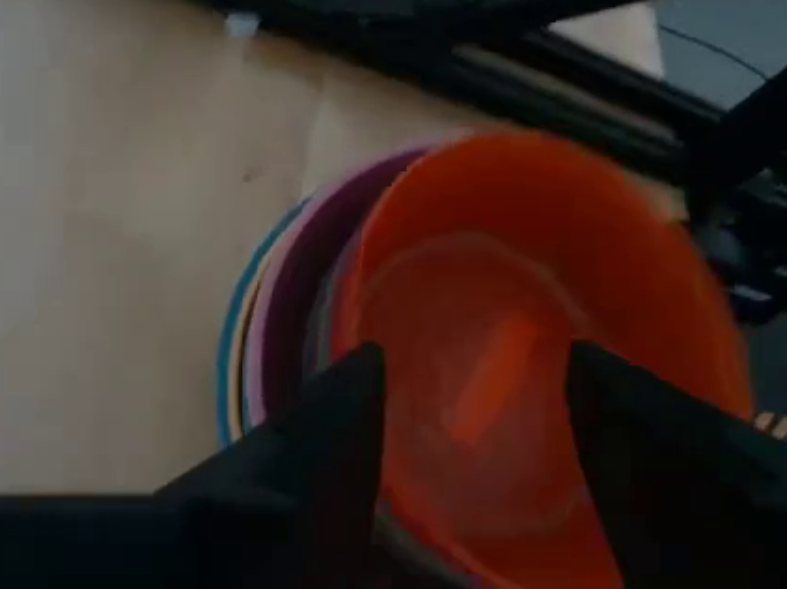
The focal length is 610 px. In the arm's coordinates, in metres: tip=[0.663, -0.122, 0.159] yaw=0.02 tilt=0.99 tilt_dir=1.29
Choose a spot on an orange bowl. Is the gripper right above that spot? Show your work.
Orange bowl: pixel (534, 293)
Spot straight below the gripper: (294, 505)
Offset right in the picture ~ 0.048 m
Offset up in the picture ~ 0.051 m
Picture right, in the arm's axes = (cos(yaw), sin(yaw)) = (cos(0.02), sin(0.02)) = (1.000, 0.020)
Picture up, in the arm's axes = (-sin(yaw), cos(yaw)) = (-0.020, 1.000)
Move = offset right * picture right + offset up * picture up = 0.048 * (1.000, 0.020) + 0.051 * (-0.020, 1.000) = (0.047, 0.052) m
Target = tip + move = (0.663, -0.122) + (0.047, 0.052) = (0.710, -0.070) m
Distance to move = sqrt(0.047**2 + 0.052**2) = 0.070 m
Lined up (within 0.02 m)? 0.070 >= 0.02, so no
